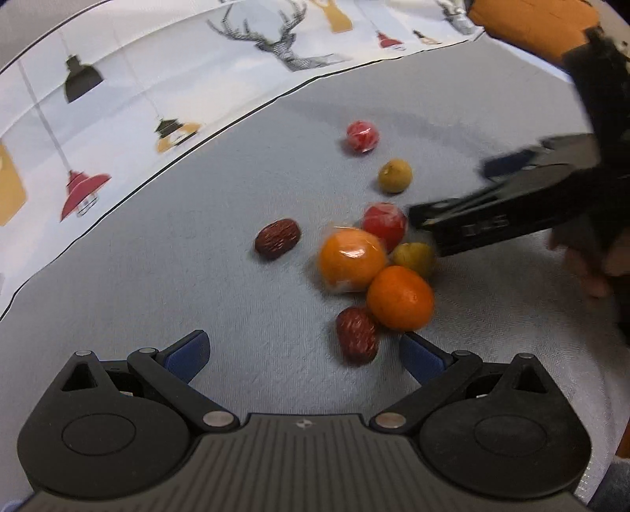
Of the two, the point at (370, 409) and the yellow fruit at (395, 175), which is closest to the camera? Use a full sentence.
The point at (370, 409) and the yellow fruit at (395, 175) differ in depth, and the closer of them is the point at (370, 409).
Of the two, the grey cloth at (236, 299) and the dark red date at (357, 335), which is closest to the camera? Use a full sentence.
The grey cloth at (236, 299) and the dark red date at (357, 335) differ in depth, and the closer of them is the dark red date.
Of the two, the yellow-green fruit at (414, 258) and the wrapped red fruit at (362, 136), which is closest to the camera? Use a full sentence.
The yellow-green fruit at (414, 258) and the wrapped red fruit at (362, 136) differ in depth, and the closer of them is the yellow-green fruit.
